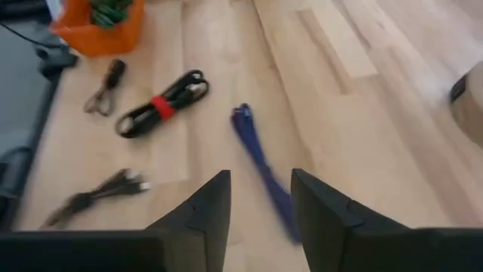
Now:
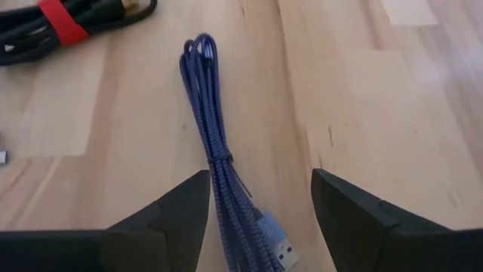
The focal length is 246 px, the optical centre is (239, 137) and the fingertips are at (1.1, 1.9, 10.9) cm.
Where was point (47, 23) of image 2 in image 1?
[153, 110]
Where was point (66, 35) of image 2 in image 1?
[164, 115]
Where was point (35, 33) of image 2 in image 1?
[145, 118]
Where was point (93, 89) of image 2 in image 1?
[184, 142]
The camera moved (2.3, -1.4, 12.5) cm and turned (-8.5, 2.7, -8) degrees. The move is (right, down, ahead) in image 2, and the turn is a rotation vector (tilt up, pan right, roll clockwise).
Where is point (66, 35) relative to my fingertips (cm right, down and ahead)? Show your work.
In image 1: (164, 115)
Lens distortion: small
With the camera's turn undone = (164, 115) rotated by (8.5, -2.7, 8) degrees = (155, 65)
Disparity in x = 155 - 66 = 89 px
Pixels from centre = 155 - 239 = -84 px
Depth = (focal length · move right - pixels from centre · move ahead) / disparity = (246 · 2.3 - (-84) · 12.5) / 89 = (565.8 - (-1050)) / 89 = 1615.8 / 89 = 18.2 cm
Right of the camera ≈ -13.0 cm
Down from the camera ≈ -7.7 cm
From the fingertips = (right, down, depth) - fingertips = (-13.0, -7.7, 18.2) - (1.1, 1.9, 10.9) = (-14.1, -9.6, 7.3) cm
Would the fingertips close on that exact spot? no
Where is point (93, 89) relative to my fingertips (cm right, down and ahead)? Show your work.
In image 1: (184, 142)
Lens distortion: small
With the camera's turn undone = (184, 142) rotated by (8.5, -2.7, 8) degrees = (173, 97)
Disparity in x = 173 - 93 = 80 px
Pixels from centre = 173 - 239 = -66 px
Depth = (focal length · move right - pixels from centre · move ahead) / disparity = (246 · 2.3 - (-66) · 12.5) / 80 = (565.8 - (-825)) / 80 = 1390.8 / 80 = 17.4 cm
Right of the camera ≈ -10.5 cm
Down from the camera ≈ -3.4 cm
From the fingertips = (right, down, depth) - fingertips = (-10.5, -3.4, 17.4) - (1.1, 1.9, 10.9) = (-11.6, -5.3, 6.5) cm
Would the fingertips close on that exact spot? no
